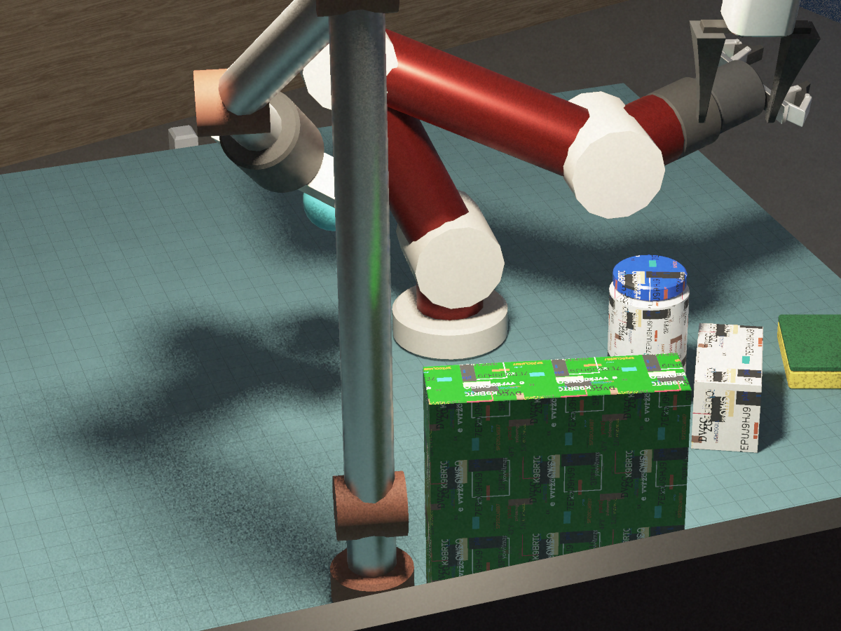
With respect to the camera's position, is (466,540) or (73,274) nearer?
(466,540)

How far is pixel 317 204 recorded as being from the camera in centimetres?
204.5

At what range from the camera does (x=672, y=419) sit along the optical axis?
1.670 meters

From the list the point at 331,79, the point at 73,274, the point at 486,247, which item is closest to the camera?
the point at 331,79

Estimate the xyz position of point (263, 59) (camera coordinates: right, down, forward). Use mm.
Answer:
(-119, -194, 1691)

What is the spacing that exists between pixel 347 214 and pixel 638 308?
466 mm

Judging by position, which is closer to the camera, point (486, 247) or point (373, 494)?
point (373, 494)

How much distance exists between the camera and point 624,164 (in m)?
2.072

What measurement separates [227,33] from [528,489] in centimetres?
350.6

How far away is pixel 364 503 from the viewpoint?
180.8 cm

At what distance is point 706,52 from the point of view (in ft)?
5.862

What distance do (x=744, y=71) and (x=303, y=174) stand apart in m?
0.513

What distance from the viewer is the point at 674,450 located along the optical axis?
168.3 cm

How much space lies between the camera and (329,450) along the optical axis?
6.843 feet

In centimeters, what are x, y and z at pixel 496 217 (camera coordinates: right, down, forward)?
(8.6, -11.1, 252.1)

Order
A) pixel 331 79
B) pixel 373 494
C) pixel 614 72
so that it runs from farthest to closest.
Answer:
1. pixel 614 72
2. pixel 373 494
3. pixel 331 79

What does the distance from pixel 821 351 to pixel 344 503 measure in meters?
0.602

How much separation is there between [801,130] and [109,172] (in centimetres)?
264.6

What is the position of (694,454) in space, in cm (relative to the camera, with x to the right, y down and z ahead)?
(25.5, 12.9, 207.0)

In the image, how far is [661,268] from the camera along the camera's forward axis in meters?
2.086

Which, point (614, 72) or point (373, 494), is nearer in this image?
point (373, 494)

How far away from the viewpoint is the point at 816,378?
2.165 m

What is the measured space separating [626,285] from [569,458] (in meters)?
0.415
